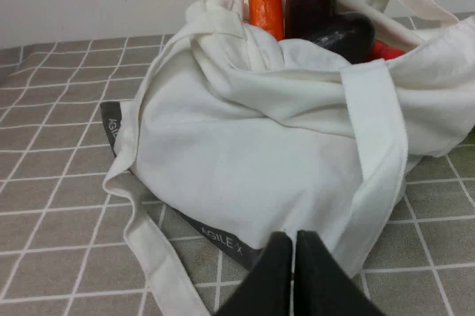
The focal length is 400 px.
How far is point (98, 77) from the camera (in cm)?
46.3
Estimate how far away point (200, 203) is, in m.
0.254
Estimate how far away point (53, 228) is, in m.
0.296
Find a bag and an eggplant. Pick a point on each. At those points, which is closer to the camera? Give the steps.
Bag: pixel (276, 135), depth ≈ 25.6 cm
Eggplant: pixel (310, 11), depth ≈ 29.6 cm
Compare the depths: 25.6 < 29.6
Answer: bag
